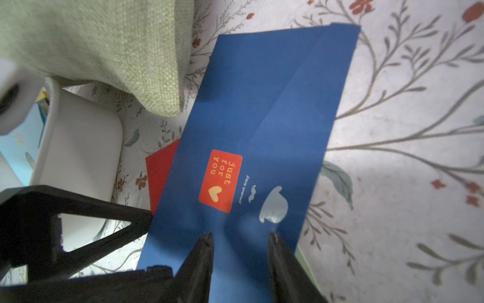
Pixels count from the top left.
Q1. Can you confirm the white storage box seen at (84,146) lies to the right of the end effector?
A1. No.

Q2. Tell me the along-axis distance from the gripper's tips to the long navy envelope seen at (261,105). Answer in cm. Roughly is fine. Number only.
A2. 6

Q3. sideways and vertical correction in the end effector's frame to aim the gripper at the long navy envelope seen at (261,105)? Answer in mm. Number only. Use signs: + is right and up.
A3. 15, 60

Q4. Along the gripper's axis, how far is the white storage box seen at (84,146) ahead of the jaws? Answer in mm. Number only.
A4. 75

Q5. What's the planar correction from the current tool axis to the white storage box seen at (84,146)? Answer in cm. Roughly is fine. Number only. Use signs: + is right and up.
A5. -14, 2

